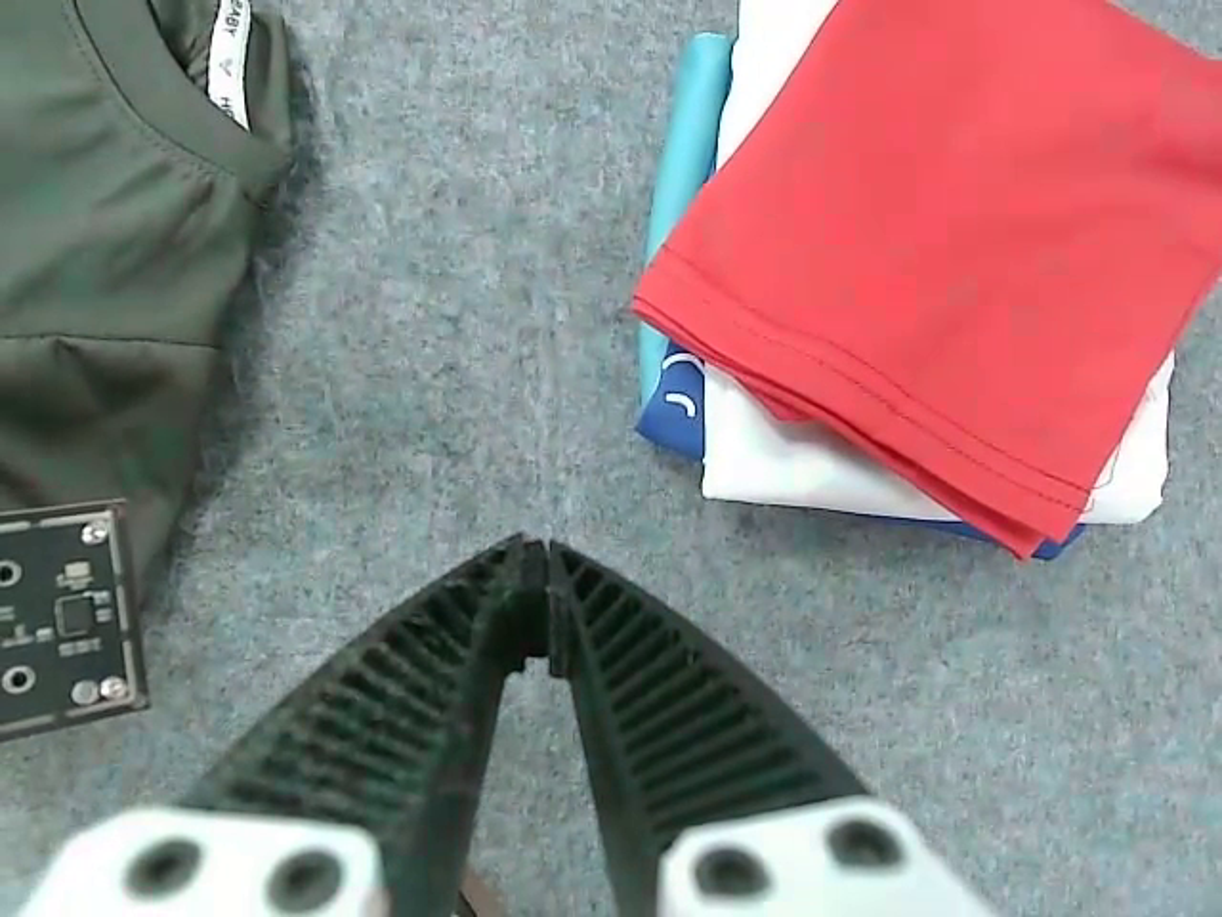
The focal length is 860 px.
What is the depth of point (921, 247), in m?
0.266
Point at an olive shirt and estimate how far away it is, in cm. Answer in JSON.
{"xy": [117, 228], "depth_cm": 25.9}
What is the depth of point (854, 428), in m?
0.255
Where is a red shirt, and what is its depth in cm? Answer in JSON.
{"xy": [953, 247], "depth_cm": 26.6}
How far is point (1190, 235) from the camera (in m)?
0.265
